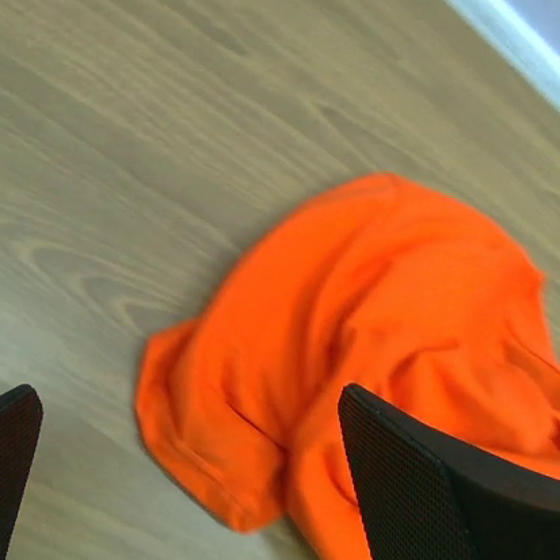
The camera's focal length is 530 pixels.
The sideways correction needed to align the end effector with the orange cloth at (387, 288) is 10 cm right.
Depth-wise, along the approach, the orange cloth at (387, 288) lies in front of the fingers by 12 cm.
